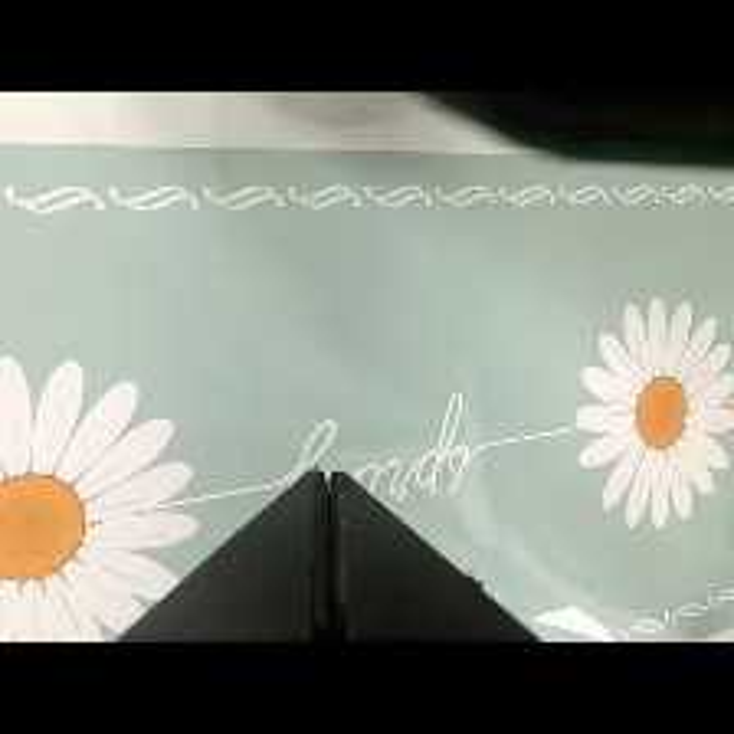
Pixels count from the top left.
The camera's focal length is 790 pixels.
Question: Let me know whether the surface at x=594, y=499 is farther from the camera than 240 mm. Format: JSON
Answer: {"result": true}

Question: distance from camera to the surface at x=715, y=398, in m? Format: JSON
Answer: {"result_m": 0.442}

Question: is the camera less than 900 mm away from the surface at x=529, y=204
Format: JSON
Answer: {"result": true}

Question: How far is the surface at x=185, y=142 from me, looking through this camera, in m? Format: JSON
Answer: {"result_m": 0.297}

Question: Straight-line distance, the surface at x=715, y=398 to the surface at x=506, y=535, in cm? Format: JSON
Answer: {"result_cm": 15.9}

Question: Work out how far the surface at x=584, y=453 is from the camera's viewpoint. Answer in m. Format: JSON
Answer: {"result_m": 0.398}

